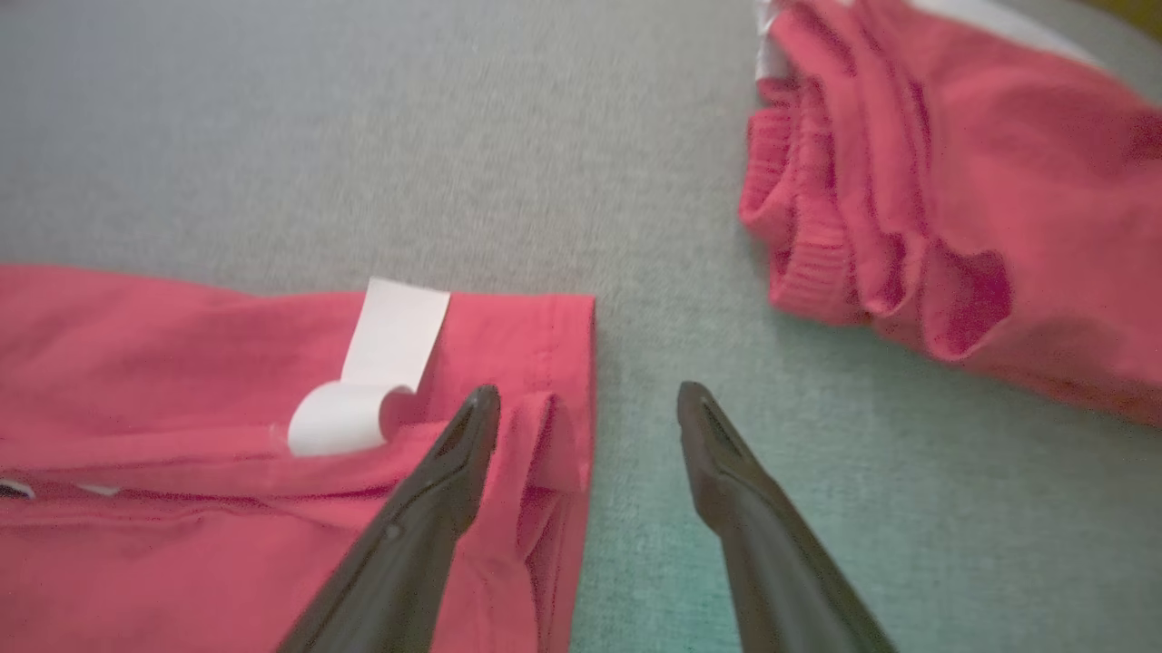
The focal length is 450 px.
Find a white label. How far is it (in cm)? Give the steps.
Position in the image: (381, 362)
Edges: (324, 455), (420, 287)
Apparent size = sqrt((420 - 324)^2 + (455 - 287)^2) = 193 px
Actual size: about 5.6 cm
Depth = focal length * actual size / apparent size = 450 * 5.6 / 193 = 13.1 cm
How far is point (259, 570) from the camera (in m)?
0.122
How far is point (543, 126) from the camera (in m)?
0.189
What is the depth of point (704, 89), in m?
0.197
